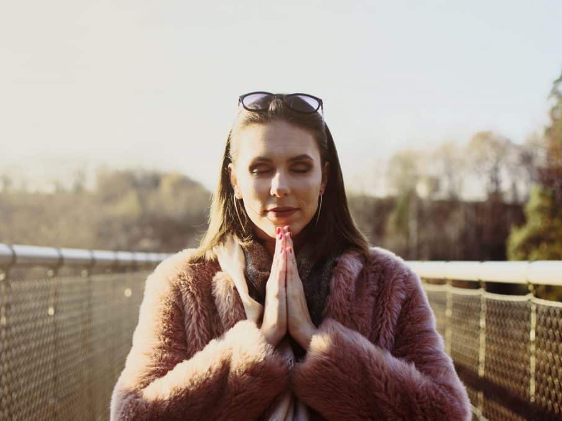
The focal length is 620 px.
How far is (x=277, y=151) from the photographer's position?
6.62ft

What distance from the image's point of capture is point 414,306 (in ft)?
6.65

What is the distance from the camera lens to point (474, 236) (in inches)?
2006

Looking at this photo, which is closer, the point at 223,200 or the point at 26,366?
the point at 223,200

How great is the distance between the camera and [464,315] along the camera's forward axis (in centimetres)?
483

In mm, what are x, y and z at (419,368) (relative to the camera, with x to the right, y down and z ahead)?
(425, 486, 1906)

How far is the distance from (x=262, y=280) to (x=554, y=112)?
106ft

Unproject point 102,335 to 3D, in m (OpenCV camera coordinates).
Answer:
(-1.34, 0.94, 4.68)

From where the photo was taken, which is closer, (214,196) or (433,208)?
(214,196)

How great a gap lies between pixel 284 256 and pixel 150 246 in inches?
2013

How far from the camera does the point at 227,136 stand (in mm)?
2267

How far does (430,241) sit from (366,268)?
5071 centimetres

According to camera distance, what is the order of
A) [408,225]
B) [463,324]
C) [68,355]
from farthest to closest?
[408,225] > [463,324] > [68,355]

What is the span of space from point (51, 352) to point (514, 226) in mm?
31186

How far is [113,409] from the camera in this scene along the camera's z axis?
1.86 meters

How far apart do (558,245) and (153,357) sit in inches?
1001

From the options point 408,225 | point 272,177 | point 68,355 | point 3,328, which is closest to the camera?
point 272,177

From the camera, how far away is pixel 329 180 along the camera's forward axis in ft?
7.53

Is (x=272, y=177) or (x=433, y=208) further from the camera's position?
(x=433, y=208)

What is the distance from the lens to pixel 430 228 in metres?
51.5

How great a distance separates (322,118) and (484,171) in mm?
53525

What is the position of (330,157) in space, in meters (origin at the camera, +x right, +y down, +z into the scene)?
(0.18, -0.19, 2.26)

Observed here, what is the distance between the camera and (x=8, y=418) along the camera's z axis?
2578 mm
